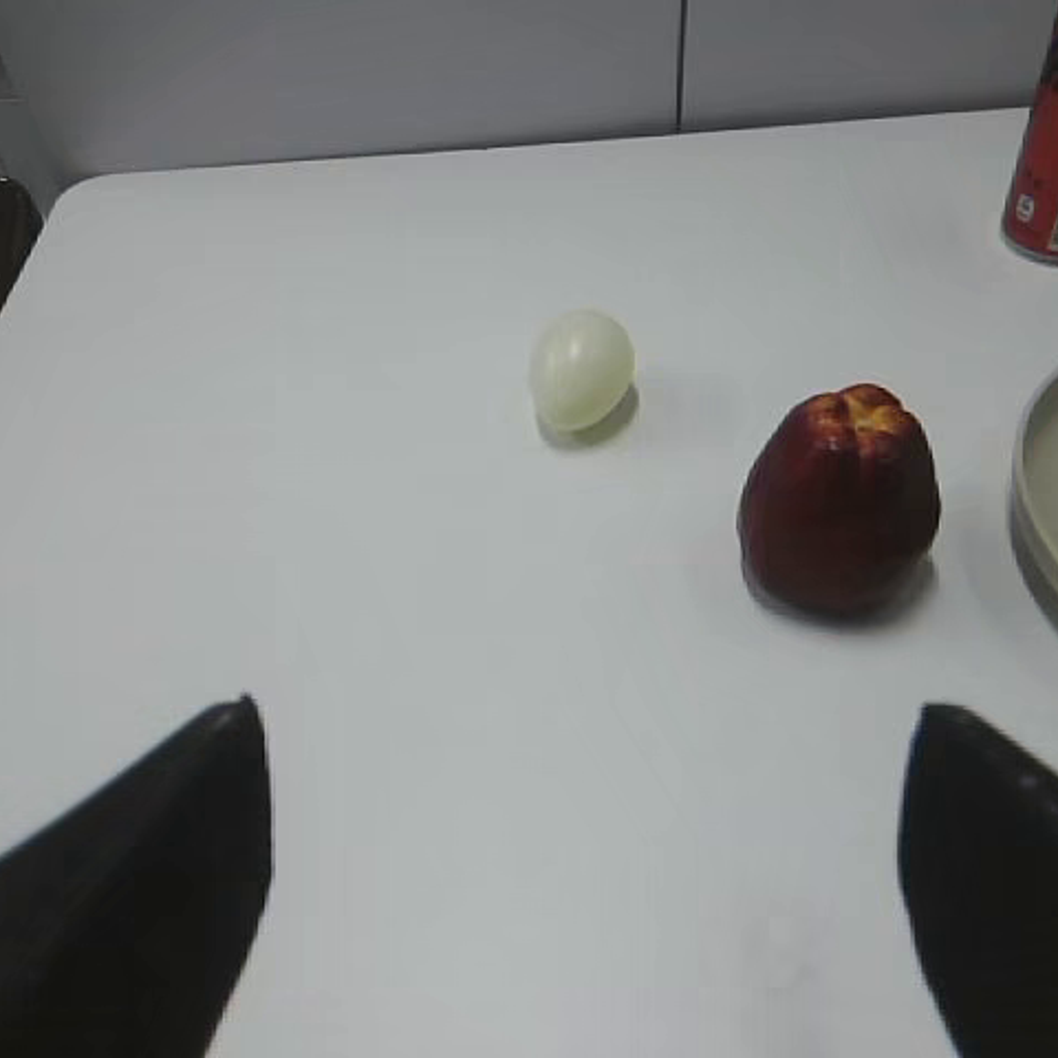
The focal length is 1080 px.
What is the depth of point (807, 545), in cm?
39.8
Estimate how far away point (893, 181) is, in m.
0.65
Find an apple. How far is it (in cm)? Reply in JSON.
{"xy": [838, 508], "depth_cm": 38.8}
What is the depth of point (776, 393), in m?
0.52
